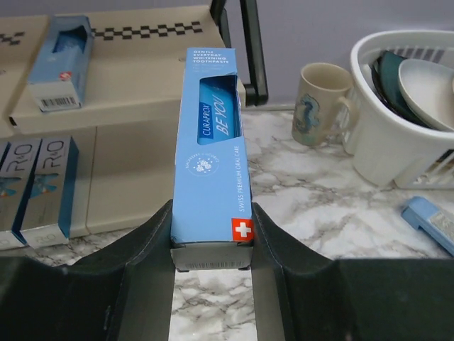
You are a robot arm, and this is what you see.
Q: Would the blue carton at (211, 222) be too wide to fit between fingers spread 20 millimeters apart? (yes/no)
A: yes
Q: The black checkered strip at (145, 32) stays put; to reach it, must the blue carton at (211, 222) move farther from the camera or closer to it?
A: farther
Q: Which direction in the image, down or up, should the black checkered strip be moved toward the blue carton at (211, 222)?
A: down
